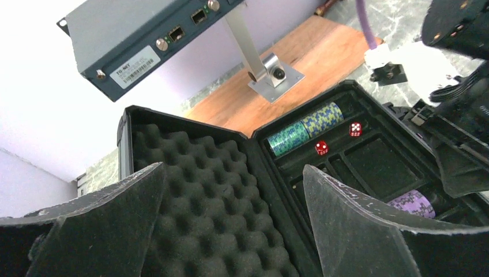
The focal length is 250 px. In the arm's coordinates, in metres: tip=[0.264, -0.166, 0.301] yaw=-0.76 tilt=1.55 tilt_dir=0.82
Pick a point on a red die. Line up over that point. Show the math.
Red die: pixel (321, 146)
Spot straight below the gripper: (299, 256)
Offset right in the image ≈ 0.055 m
Offset up in the image ≈ 0.178 m
Image right, in the arm's axes = (cos(yaw), sin(yaw)) = (cos(-0.76), sin(-0.76)) = (0.725, -0.689)
Image up, in the arm's axes = (-sin(yaw), cos(yaw)) = (0.689, 0.725)
Move = offset right × image right + offset up × image up = 0.055 × (0.725, -0.689) + 0.178 × (0.689, 0.725) = (0.163, 0.091) m
Goal = tip + move = (0.264, -0.166) + (0.163, 0.091) = (0.427, -0.075) m
Length of the move = √(0.163² + 0.091²) = 0.187 m
Lined up to begin with (within 0.02 m)? 0.187 ≥ 0.02, so no
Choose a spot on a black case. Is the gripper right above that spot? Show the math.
Black case: pixel (382, 161)
Spot straight below the gripper: (299, 256)
Offset right in the image ≈ 0.141 m
Offset up in the image ≈ 0.138 m
Image right, in the arm's axes = (cos(yaw), sin(yaw)) = (cos(-0.76), sin(-0.76)) = (0.725, -0.689)
Image up, in the arm's axes = (-sin(yaw), cos(yaw)) = (0.689, 0.725)
Move = offset right × image right + offset up × image up = 0.141 × (0.725, -0.689) + 0.138 × (0.689, 0.725) = (0.197, 0.003) m
Goal = tip + move = (0.264, -0.166) + (0.197, 0.003) = (0.461, -0.163) m
Length of the move = √(0.197² + 0.003²) = 0.197 m
Lined up (within 0.02 m)? 0.197 ≥ 0.02, so no
